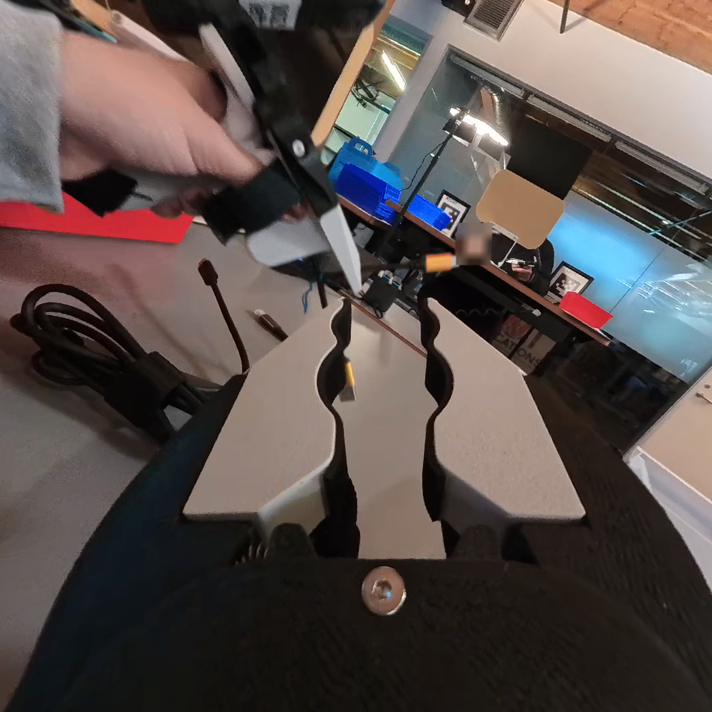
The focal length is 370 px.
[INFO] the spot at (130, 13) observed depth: 44.8 centimeters.
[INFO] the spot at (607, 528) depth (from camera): 6.0 centimeters.
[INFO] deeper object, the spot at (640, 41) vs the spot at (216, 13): The spot at (640, 41).
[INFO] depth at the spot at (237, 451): 7.9 centimeters.
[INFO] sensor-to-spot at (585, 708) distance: 4.1 centimeters.
